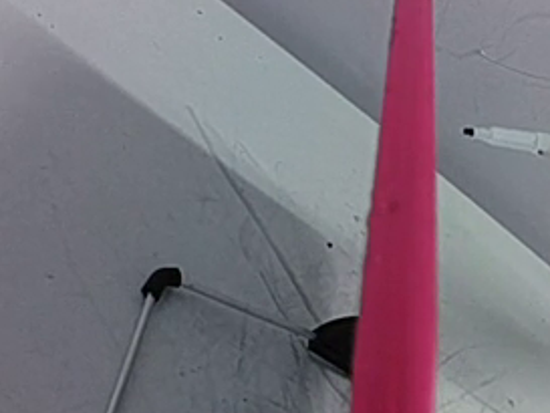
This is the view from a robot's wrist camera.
Comparing the spot at [166, 101] and the spot at [303, 319], the smaller distance from the camera belongs to the spot at [303, 319].
From the lens, the spot at [490, 184] is about 660 millimetres away.
Looking through the camera, the spot at [9, 347] is about 299 millimetres away.
The spot at [391, 347] and the spot at [49, 301] differ in depth, and the closer of them is the spot at [391, 347].
The z-distance from the camera to the spot at [158, 180] is 429 millimetres.
